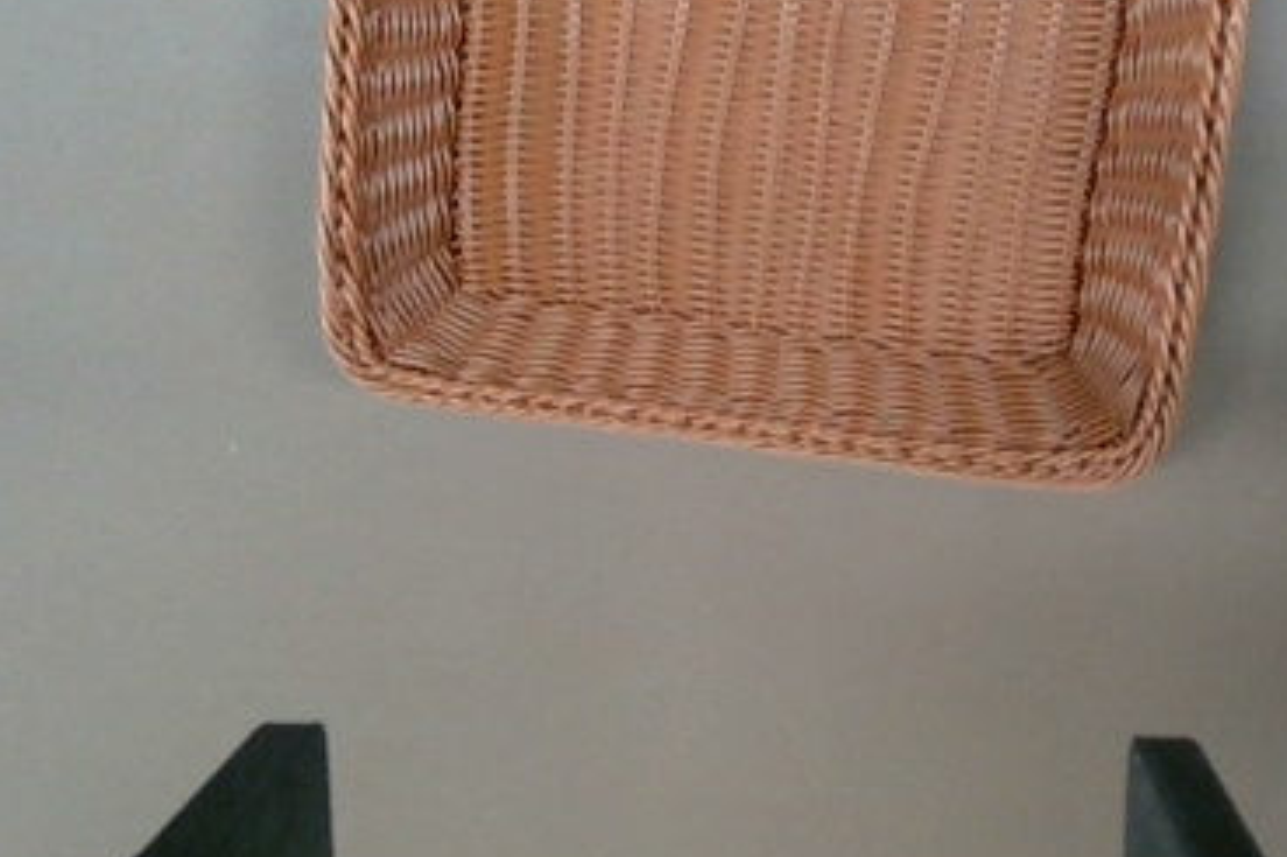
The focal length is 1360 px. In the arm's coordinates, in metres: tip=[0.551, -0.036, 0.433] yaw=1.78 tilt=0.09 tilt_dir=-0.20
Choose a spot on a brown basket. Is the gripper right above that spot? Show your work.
Brown basket: at (792, 127)
Going straight down, the gripper lands at: (828, 271)
Gap right in the image ~ -0.014 m
Gap up in the image ~ 0.062 m
Image right, in the arm's axes = (cos(yaw), sin(yaw)) = (cos(1.78), sin(1.78)) = (-0.208, 0.978)
Image up, in the arm's axes = (-sin(yaw), cos(yaw)) = (-0.978, -0.208)
Move = gap right * image right + gap up * image up = -0.014 * (-0.208, 0.978) + 0.062 * (-0.978, -0.208) = (-0.058, -0.027) m
New position = tip + move = (0.551, -0.036) + (-0.058, -0.027) = (0.493, -0.063) m
Length of the move = sqrt((-0.058)**2 + (-0.027)**2) = 0.064 m
Lined up (within 0.02 m)? 0.064 >= 0.02, so no
